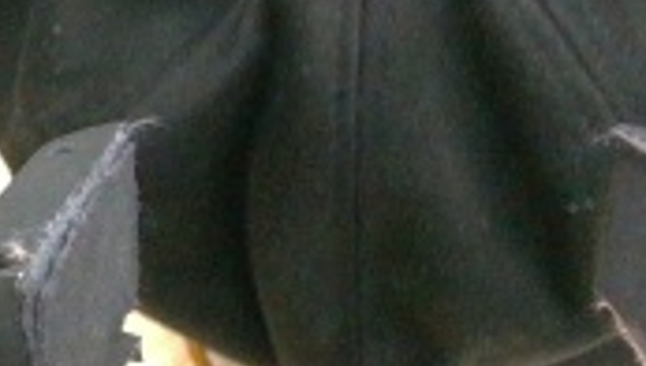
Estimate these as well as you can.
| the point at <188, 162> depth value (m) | 0.179 |
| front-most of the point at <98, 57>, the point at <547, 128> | point at <547, 128> |
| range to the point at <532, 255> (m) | 0.179 |
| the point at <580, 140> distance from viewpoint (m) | 0.163 |
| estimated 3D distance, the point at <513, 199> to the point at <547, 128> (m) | 0.018 |
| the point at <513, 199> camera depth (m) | 0.172 |
